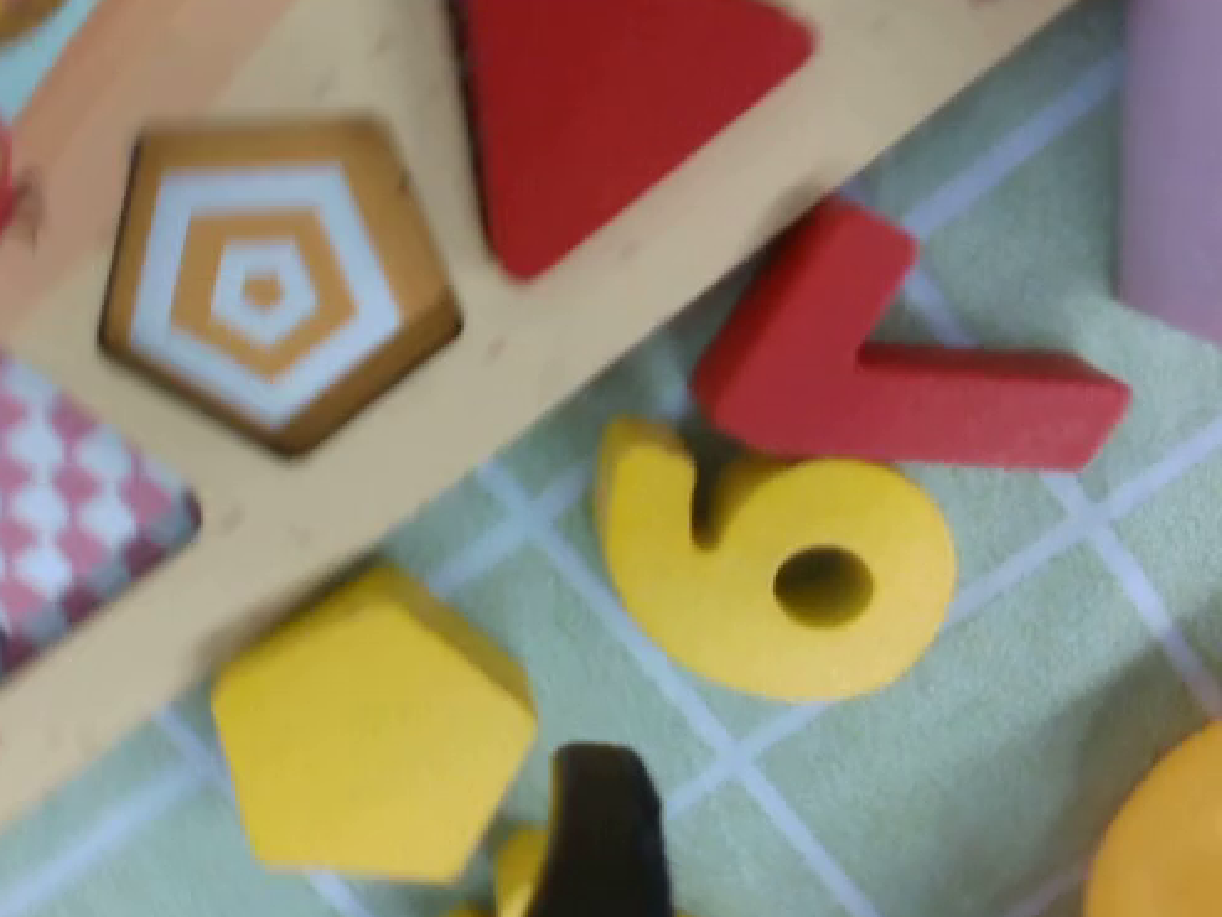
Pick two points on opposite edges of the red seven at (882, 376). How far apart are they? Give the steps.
Actual size ≈ 3.3 cm
Endpoints: (750, 288), (1018, 467)
Apparent size = sqrt((1018 - 750)^2 + (467 - 288)^2) = 322 px
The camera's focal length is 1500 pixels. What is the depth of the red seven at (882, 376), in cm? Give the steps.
Distance = focal length * actual size / apparent size = 1500 * 3.3 / 322 = 15.4 cm
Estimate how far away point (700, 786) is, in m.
0.18
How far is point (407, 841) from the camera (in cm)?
16.2
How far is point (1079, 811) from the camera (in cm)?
17.9
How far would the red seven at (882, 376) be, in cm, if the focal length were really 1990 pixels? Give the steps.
Distance = focal length * actual size / apparent size = 1990 * 3.3 / 322 = 20.4 cm
